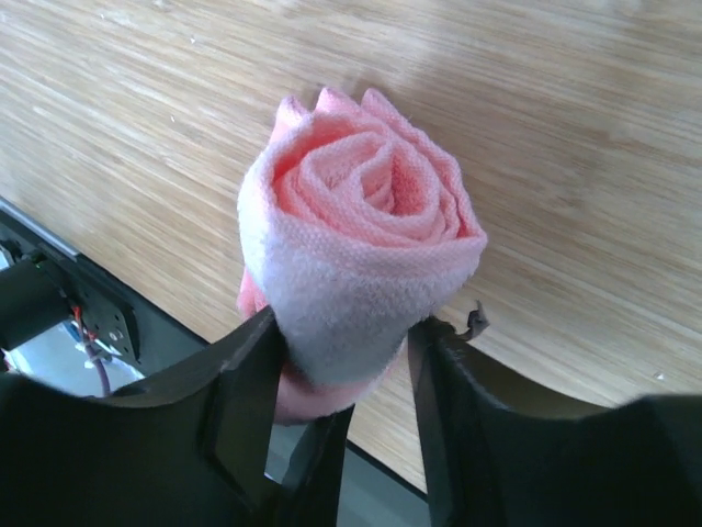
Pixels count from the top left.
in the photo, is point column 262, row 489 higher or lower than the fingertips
In the photo, point column 262, row 489 appears lower than the fingertips.
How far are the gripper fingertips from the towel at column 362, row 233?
Around 49 millimetres, I'd say.
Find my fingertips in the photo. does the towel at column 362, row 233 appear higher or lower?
The towel at column 362, row 233 is higher in the photo.
